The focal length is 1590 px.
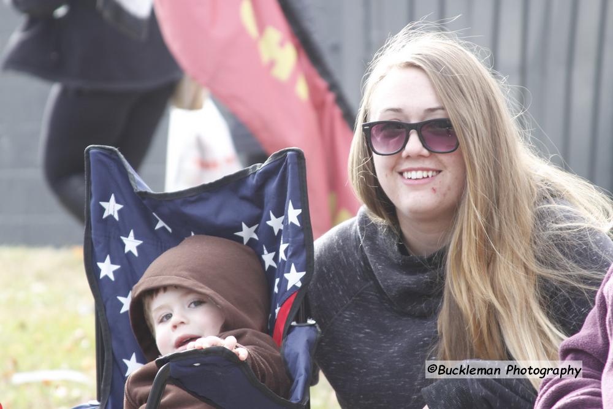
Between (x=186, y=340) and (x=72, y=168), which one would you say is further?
(x=72, y=168)

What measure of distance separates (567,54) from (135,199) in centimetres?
618

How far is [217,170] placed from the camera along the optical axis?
8617 millimetres

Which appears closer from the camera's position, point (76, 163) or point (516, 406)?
point (516, 406)

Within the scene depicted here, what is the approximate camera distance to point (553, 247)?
4.11 metres

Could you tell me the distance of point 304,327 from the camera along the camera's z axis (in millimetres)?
4230

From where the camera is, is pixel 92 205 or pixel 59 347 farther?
pixel 59 347

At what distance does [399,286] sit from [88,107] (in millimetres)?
3845

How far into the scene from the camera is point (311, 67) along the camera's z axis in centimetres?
870

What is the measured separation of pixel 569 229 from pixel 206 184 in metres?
1.14

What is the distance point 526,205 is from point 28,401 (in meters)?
3.43

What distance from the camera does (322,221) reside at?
8328 mm

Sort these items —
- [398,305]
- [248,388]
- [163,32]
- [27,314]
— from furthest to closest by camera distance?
[27,314]
[163,32]
[398,305]
[248,388]

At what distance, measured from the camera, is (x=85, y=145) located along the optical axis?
809 centimetres

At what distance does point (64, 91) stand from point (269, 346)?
164 inches

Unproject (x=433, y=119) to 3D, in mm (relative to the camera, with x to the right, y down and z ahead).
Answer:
(331, -222, 4137)

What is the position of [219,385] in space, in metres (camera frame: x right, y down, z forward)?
(-0.21, 0.43, 3.79)

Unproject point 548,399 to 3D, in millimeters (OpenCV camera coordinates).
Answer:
(501, 404, 3295)

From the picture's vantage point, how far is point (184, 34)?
739 centimetres

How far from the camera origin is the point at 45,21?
8.00 m

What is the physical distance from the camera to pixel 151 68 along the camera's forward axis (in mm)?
8273

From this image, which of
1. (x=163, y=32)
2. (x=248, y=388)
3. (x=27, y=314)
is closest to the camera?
(x=248, y=388)

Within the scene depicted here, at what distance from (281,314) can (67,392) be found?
307 cm
